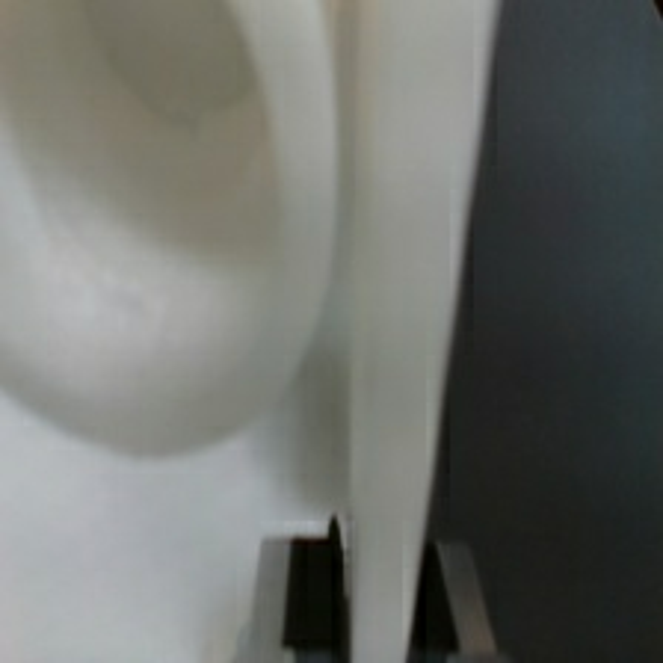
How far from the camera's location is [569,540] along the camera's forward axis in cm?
24.1

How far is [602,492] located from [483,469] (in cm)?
6.6

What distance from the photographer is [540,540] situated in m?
0.238

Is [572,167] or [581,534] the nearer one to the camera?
[572,167]

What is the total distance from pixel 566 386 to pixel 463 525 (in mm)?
62

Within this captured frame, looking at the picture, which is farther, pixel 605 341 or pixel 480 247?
pixel 605 341

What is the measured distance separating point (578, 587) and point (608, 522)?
0.96 inches

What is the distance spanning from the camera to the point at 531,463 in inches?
9.02

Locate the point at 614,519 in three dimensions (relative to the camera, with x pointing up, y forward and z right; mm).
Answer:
(-56, 243, 144)

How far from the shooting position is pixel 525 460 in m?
0.228

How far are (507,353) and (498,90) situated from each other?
0.222 ft

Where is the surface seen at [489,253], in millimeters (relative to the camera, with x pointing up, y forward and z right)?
(18, 208, 68)

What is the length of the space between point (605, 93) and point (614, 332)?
0.064 metres

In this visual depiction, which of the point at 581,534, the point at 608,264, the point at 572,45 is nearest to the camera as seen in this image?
the point at 572,45

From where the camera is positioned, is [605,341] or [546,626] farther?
[546,626]

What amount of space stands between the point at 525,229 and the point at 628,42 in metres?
0.061

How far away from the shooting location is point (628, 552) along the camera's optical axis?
24.8cm

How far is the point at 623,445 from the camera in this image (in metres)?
0.236

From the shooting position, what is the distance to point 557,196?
20.8 centimetres

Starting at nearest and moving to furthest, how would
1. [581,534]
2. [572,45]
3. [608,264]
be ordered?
[572,45] → [608,264] → [581,534]

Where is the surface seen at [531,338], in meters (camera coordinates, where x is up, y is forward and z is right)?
(-0.003, 0.218, 0.091)

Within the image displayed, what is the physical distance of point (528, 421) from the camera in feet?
0.739

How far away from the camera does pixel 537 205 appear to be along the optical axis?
8.18 inches
